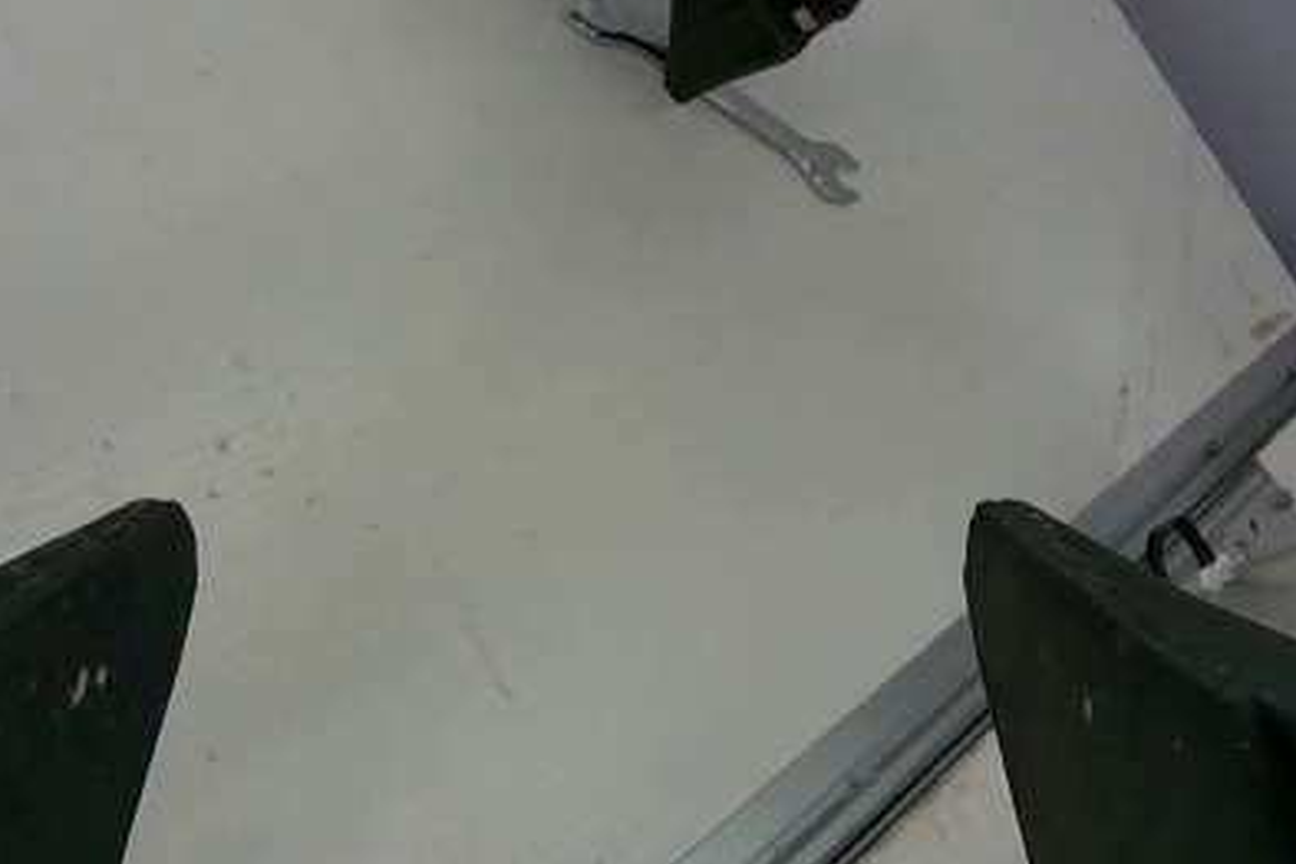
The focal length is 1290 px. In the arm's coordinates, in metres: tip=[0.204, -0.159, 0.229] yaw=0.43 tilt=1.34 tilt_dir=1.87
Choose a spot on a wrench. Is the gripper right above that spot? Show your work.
Wrench: pixel (598, 11)
Where the gripper would land: (142, 773)
Gap right in the image ≈ 0.135 m
Gap up in the image ≈ 0.311 m
Image right, in the arm's axes = (cos(yaw), sin(yaw)) = (cos(0.43), sin(0.43)) = (0.909, 0.417)
Image up, in the arm's axes = (-sin(yaw), cos(yaw)) = (-0.417, 0.909)
Move = gap right · image right + gap up · image up = 0.135 · (0.909, 0.417) + 0.311 · (-0.417, 0.909) = (-0.007, 0.339) m
Goal = tip + move = (0.204, -0.159) + (-0.007, 0.339) = (0.197, 0.180) m
Distance to move = √((-0.007)² + 0.339²) = 0.339 m
Lined up (within 0.02 m)? 0.339 ≥ 0.02, so no
